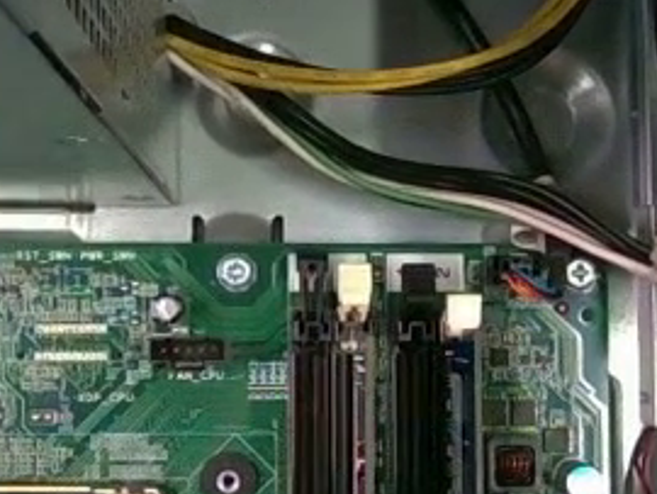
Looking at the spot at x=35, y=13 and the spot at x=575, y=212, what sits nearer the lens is the spot at x=35, y=13.
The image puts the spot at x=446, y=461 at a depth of 186 millimeters.
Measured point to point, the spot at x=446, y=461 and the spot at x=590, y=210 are 69 millimeters apart.
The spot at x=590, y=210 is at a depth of 217 millimeters.
